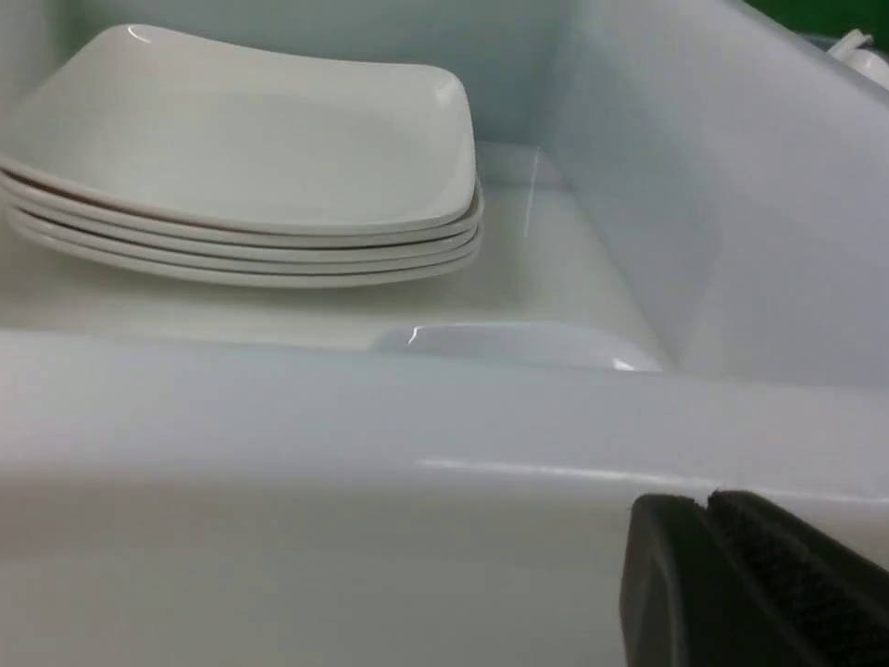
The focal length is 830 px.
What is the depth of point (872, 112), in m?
0.304
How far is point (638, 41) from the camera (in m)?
0.479
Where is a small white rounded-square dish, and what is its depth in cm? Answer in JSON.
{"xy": [192, 128], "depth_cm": 49.6}
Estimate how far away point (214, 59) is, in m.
0.548
